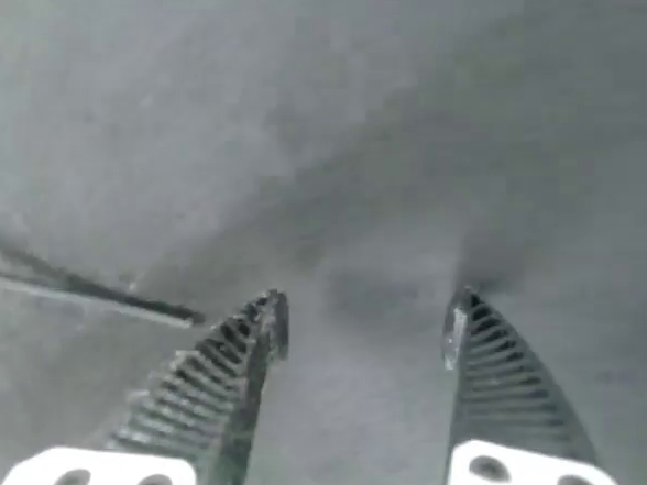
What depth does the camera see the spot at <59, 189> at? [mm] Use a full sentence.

Along the camera's viewing axis, the spot at <59, 189> is 136 millimetres out.

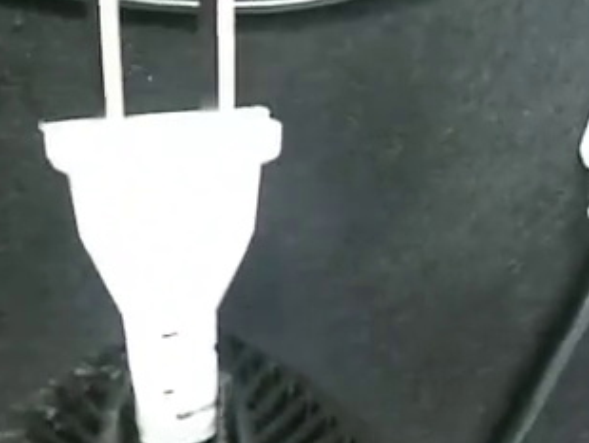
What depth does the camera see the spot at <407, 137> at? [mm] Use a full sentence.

Along the camera's viewing axis, the spot at <407, 137> is 159 millimetres out.

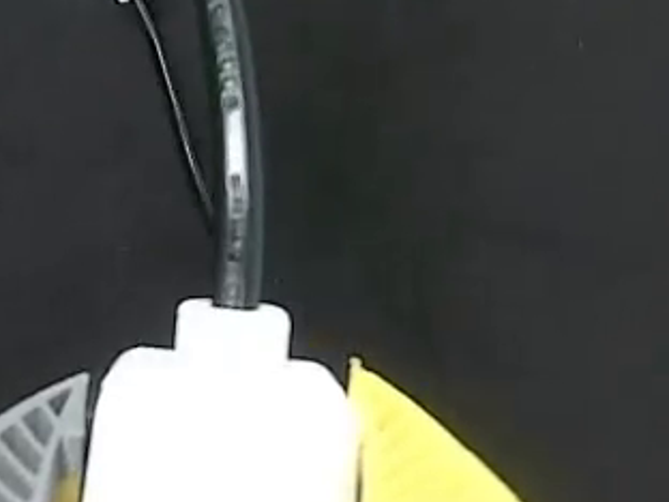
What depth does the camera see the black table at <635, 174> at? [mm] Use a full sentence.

Along the camera's viewing axis, the black table at <635, 174> is 448 millimetres out.

